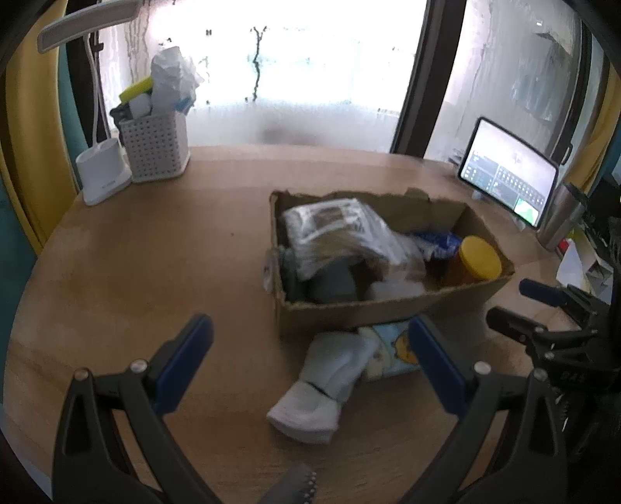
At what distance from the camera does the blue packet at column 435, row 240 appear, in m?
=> approximately 0.256 metres
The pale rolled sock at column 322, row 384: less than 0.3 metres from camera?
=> yep
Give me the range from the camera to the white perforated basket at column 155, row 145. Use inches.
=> approximately 11.2 inches
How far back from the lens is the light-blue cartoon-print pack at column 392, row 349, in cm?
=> approximately 17.6 centimetres
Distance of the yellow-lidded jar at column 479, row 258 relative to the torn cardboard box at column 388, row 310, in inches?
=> approximately 5.0 inches
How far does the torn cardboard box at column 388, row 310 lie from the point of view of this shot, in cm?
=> approximately 17.0 centimetres
